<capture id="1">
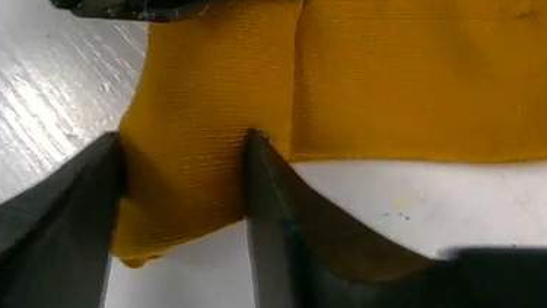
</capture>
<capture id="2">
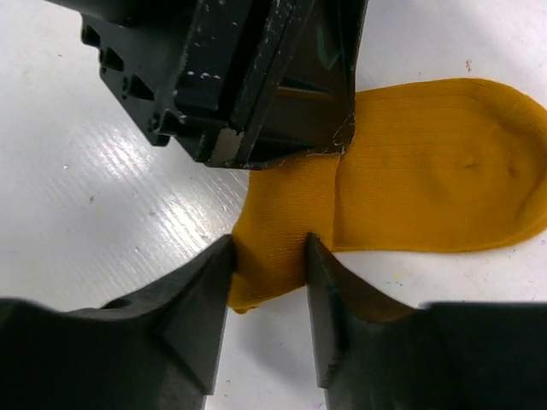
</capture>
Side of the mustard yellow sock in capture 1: right.
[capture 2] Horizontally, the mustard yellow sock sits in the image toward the right.
